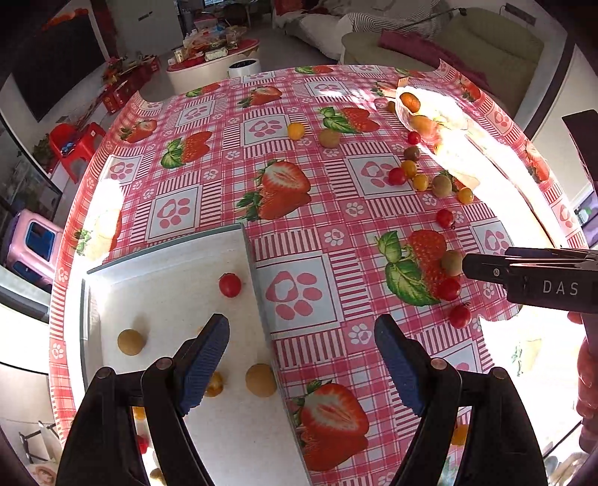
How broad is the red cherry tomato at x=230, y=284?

about 0.021 meters

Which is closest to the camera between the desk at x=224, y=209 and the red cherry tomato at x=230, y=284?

the red cherry tomato

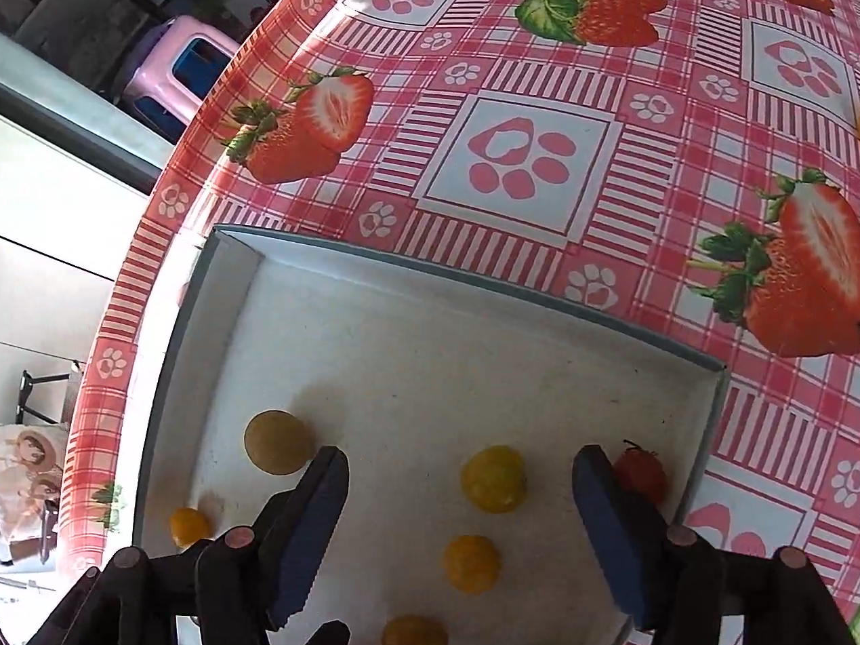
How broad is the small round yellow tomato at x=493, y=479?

about 0.021 meters

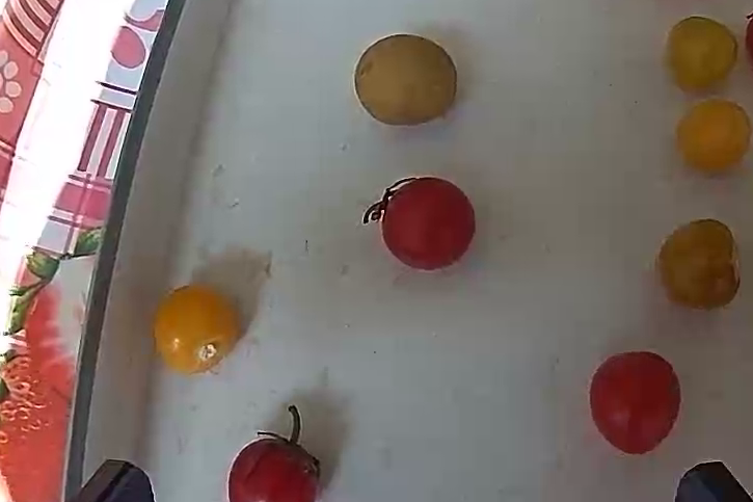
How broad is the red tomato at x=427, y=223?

about 0.024 meters

